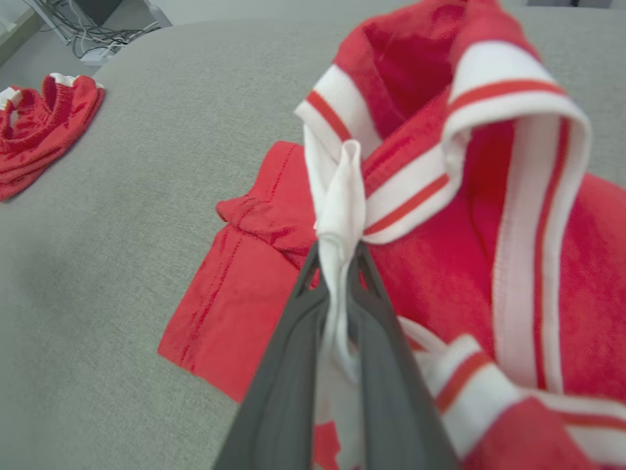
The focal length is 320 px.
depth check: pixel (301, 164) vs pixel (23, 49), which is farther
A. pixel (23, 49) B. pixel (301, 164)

A

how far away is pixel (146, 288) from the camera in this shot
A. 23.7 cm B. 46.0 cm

A

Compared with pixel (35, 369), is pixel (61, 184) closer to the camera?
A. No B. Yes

A

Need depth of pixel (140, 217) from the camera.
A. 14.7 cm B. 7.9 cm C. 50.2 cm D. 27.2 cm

D

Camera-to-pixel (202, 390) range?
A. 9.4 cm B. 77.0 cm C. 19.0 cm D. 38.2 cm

C

